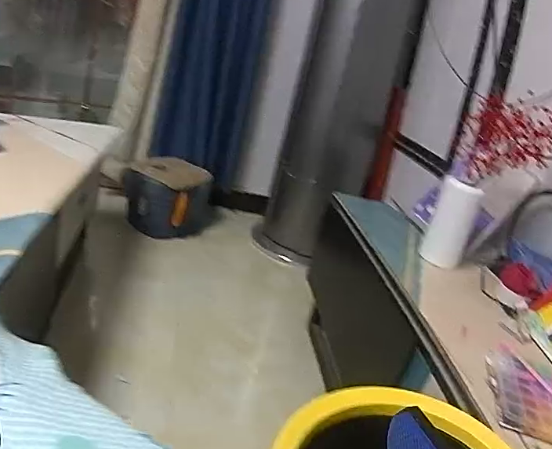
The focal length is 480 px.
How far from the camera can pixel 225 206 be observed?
2.215 meters

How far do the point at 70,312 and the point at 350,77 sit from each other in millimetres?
1244

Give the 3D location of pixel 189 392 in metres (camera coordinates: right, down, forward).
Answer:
(-0.201, 0.401, 1.089)

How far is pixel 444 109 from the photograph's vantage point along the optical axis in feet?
5.239

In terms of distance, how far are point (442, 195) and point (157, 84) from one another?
1.313 metres

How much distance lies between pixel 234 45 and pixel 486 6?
1008 mm

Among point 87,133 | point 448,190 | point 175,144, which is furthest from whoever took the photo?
point 175,144

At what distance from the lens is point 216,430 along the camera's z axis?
1.000 meters

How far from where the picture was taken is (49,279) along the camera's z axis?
0.991 metres

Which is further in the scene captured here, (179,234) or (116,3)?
(116,3)

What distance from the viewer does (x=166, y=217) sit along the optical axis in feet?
5.796

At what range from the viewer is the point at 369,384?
3.074ft

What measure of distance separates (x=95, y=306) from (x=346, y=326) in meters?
0.708

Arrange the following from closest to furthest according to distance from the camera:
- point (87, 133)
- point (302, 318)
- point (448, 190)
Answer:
1. point (448, 190)
2. point (87, 133)
3. point (302, 318)

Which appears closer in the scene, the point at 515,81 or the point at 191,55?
the point at 515,81

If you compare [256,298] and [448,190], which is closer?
[448,190]

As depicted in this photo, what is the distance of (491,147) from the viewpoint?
100.2cm

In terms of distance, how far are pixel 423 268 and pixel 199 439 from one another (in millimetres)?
612

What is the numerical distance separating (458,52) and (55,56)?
5.904ft

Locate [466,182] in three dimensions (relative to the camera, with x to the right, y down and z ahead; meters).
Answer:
(0.437, -0.102, 1.039)

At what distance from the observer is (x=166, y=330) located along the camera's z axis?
128.8 centimetres

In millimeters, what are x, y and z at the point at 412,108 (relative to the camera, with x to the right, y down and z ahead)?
(558, -470, 1866)

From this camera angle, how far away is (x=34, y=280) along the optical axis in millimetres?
837
